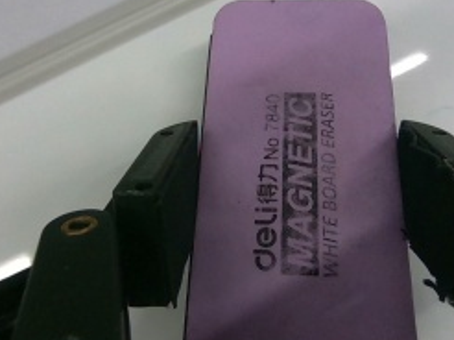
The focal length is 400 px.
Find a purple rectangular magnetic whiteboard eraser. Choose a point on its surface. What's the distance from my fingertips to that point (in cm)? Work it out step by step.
Where the fingertips would meet: pixel (294, 165), depth ≈ 11.4 cm
Purple rectangular magnetic whiteboard eraser: pixel (301, 294), depth ≈ 7.9 cm
Ahead = object depth − fingertip depth = 7.9 − 11.4 = -3.5 cm
Right of the fingertips ≈ -0.1 cm
Down from the fingertips ≈ 2.3 cm
Straight-line distance = √(ahead² + right² + down²) = √((-3.5)² + (-0.1)² + 2.3²) = 4.2 cm
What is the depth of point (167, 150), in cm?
8.1
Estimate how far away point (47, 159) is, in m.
0.136
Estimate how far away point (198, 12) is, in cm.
15.4
